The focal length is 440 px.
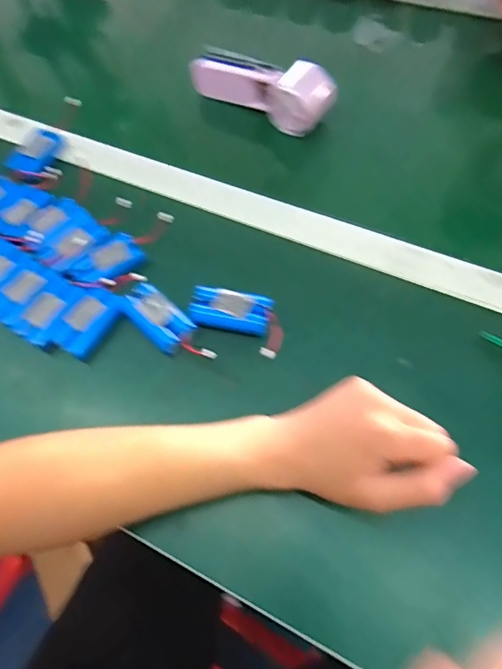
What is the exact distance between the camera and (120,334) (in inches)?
16.35

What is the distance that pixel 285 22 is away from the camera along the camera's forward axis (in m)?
0.702

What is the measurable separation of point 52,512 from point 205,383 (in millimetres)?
164

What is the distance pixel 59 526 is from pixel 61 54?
4.191 feet

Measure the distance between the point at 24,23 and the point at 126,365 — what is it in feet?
3.719

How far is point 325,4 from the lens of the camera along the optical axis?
66.7 cm

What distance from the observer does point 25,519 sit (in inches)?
11.39

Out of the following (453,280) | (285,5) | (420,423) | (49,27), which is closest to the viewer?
(420,423)

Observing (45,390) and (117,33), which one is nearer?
(45,390)

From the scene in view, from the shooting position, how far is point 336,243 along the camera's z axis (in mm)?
415

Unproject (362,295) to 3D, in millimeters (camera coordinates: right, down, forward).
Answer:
(105, -36, 414)

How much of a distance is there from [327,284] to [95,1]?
1.079 meters

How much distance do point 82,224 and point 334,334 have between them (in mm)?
276

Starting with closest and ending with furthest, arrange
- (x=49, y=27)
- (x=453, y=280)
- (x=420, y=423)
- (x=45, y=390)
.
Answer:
(x=420, y=423)
(x=453, y=280)
(x=45, y=390)
(x=49, y=27)

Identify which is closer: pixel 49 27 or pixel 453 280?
pixel 453 280

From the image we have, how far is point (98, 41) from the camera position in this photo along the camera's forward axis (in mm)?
1139

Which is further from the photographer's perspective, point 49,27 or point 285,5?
point 49,27

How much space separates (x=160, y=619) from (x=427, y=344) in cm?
37.9

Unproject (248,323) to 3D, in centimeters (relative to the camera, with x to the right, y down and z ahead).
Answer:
(-0.2, -1.0, 38.7)

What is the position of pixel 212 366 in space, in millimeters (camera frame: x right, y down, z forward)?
(-35, 29, 407)

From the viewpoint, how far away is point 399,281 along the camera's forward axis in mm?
410

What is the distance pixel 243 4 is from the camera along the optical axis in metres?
0.712

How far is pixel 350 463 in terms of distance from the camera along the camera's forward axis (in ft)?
0.910
